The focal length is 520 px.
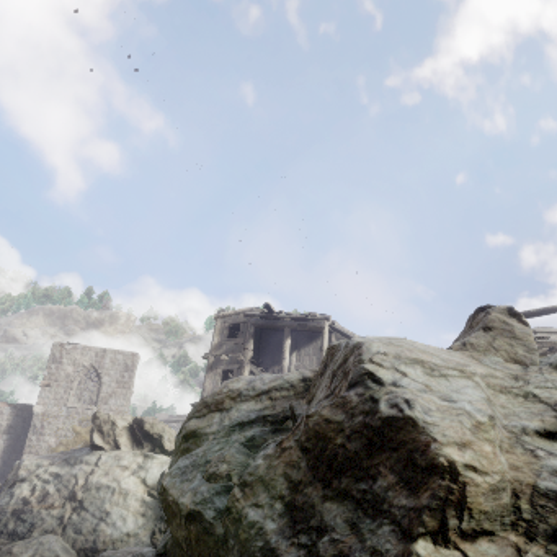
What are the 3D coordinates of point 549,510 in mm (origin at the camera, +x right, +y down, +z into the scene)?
(1755, 1504, 3194)

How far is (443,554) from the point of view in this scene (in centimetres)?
291

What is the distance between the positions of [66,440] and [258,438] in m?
36.9

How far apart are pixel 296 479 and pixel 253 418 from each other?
6.21 ft

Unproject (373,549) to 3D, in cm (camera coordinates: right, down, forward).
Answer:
(59, 166, 313)

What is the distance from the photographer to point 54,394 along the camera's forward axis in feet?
128

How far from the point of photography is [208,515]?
179 inches

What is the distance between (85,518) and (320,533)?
73.9ft

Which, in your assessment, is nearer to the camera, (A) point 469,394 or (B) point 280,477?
(A) point 469,394

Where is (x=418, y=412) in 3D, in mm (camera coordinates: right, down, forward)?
(935, 888, 3355)

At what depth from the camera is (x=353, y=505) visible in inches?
139

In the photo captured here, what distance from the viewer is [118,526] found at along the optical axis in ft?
72.1

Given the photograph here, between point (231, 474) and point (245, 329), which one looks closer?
point (231, 474)

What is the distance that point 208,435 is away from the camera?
6.05 metres

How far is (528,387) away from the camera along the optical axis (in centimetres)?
422

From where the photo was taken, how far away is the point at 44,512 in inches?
934

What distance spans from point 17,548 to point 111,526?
10.8 ft

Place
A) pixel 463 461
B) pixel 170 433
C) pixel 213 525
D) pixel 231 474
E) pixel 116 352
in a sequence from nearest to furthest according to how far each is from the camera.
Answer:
pixel 463 461 → pixel 213 525 → pixel 231 474 → pixel 170 433 → pixel 116 352

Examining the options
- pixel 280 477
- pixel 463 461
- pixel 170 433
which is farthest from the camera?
pixel 170 433

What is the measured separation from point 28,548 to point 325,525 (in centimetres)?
2148

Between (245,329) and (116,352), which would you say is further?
(116,352)

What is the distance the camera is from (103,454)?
2540cm

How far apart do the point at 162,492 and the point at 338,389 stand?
239 centimetres
